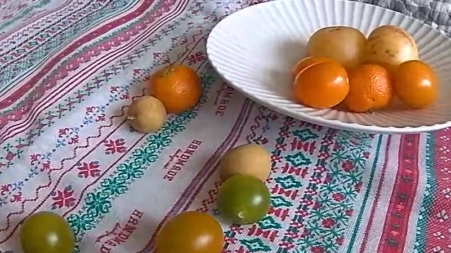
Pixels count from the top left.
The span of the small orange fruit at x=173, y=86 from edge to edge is 3.4 cm.
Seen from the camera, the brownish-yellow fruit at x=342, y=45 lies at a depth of 29.5 cm.
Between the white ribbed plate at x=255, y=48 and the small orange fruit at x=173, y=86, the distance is 8.4 cm.
